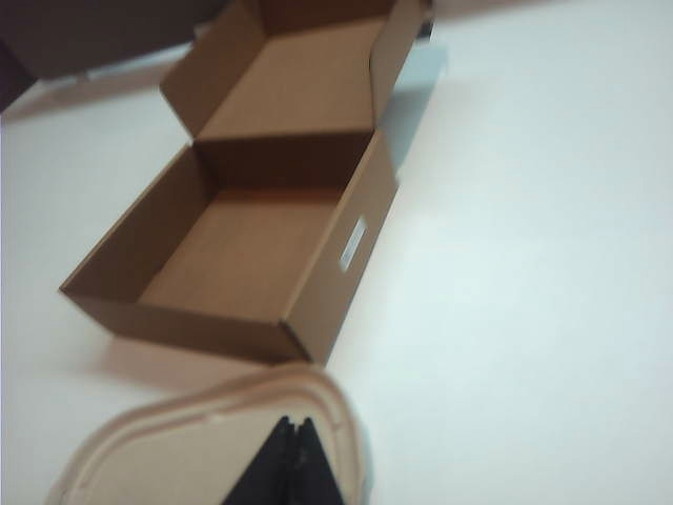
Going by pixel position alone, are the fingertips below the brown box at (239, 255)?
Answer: Yes.
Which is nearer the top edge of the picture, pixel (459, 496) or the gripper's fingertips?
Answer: The gripper's fingertips are closer to the top edge than pixel (459, 496).
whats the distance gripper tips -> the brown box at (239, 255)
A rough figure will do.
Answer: Around 33 centimetres, I'd say.
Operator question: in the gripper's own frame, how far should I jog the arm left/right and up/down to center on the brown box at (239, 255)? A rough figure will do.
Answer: You'd move 9 centimetres left and 14 centimetres down.
